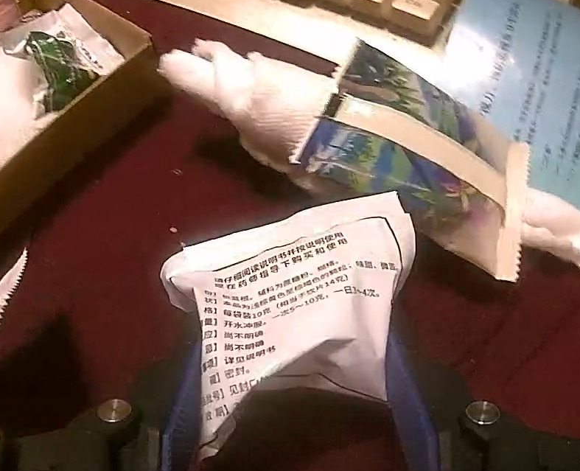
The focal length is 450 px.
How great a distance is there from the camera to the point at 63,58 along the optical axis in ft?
0.625

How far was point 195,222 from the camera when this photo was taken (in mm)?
191

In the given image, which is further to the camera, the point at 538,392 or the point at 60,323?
the point at 60,323

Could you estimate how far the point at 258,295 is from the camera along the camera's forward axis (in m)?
0.119

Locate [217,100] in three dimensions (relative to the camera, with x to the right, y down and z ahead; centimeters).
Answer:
(-2.7, -4.9, 15.9)

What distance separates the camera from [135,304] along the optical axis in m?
0.175

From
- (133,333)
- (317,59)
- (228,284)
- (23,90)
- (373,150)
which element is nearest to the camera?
(228,284)

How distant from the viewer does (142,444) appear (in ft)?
0.246

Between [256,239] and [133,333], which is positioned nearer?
[256,239]

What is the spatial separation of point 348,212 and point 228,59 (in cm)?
7.8

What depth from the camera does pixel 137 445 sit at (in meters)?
0.074

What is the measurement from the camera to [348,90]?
15.2cm

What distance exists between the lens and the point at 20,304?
0.583 ft

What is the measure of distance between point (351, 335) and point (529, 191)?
0.109 meters

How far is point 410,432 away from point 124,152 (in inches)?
7.34

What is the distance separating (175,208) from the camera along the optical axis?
0.195 m

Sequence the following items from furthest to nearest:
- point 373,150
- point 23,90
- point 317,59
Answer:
point 317,59 → point 23,90 → point 373,150

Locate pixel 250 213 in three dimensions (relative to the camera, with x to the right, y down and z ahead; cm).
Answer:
(-1.6, -0.9, 19.0)

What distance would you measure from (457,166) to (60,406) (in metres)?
0.176

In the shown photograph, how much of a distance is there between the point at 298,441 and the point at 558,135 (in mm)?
166

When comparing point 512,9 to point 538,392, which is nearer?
point 538,392

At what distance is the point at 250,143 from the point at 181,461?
0.111 metres

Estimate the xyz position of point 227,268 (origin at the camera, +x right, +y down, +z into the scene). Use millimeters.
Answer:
(-18, 10, 128)
